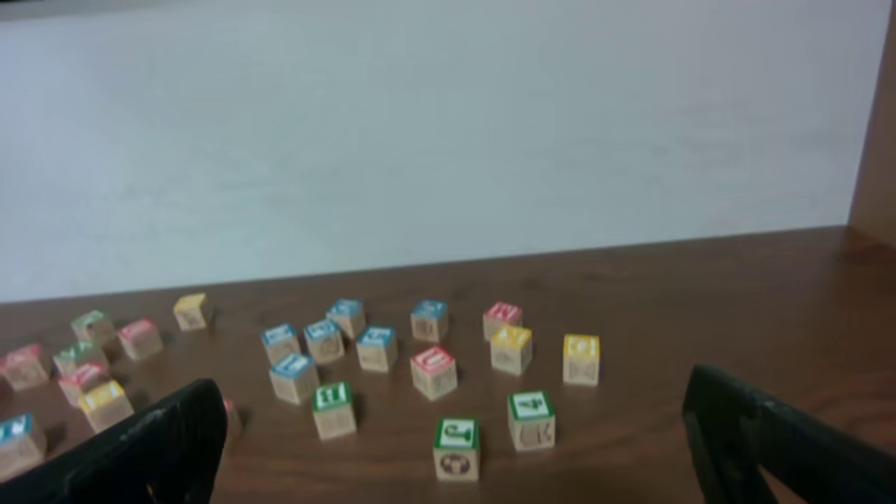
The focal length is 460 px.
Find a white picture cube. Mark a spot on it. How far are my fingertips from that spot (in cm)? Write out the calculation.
Where the fingertips would meet: pixel (442, 416), depth ~ 9.5 cm
White picture cube: pixel (294, 371), depth ~ 40.5 cm
Forward = object depth - fingertip depth = 40.5 - 9.5 = 31.0 cm
Right of the fingertips ~ -13.3 cm
Down from the fingertips ~ 7.4 cm
Total distance = sqrt(forward**2 + right**2 + down**2) = sqrt(31.0**2 + (-13.3)**2 + 7.4**2) = 34.5 cm
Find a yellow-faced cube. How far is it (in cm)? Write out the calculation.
Pixel: (580, 345)
Opposite edges: (580, 382), (583, 334)
Apparent size = sqrt((583 - 580)**2 + (382 - 334)**2) = 48 px
True size ~ 4.2 cm
Distance = focal length * true size / apparent size = 460 * 4.2 / 48 = 40.2 cm
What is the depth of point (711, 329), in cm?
45.8
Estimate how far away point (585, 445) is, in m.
0.343
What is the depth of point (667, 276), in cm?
56.2
